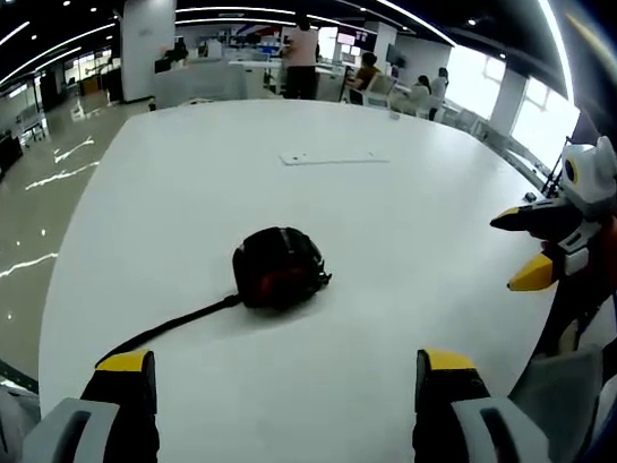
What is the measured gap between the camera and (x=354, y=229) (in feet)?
1.24

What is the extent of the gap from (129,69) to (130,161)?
5340 mm

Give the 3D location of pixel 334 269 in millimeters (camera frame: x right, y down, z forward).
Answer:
(34, 50, 311)

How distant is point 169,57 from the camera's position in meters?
2.33

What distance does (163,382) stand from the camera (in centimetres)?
16.9

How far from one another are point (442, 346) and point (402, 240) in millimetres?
186

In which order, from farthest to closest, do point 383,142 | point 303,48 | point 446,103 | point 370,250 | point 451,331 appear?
point 446,103, point 303,48, point 383,142, point 370,250, point 451,331

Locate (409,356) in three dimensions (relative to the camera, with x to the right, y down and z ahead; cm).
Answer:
(11.9, 14.3, 23.4)

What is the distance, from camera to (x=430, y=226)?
0.42 meters

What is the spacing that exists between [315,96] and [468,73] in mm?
4375

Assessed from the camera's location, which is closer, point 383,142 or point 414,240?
point 414,240

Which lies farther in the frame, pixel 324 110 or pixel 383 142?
pixel 324 110

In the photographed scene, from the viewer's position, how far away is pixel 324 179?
0.47 m

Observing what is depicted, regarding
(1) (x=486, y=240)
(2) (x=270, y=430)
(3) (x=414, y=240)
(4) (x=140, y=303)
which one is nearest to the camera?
(2) (x=270, y=430)

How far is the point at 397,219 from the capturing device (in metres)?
0.42

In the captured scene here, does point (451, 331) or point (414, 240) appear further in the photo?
point (414, 240)

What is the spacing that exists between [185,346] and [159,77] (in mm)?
1056

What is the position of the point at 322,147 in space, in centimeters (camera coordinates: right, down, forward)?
(3.6, -21.6, 59.4)

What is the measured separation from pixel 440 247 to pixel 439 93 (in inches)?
160.14

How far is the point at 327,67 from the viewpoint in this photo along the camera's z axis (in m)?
3.23

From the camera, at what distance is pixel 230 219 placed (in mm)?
348

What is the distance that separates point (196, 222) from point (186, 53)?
3637mm

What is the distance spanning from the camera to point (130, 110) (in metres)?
3.16
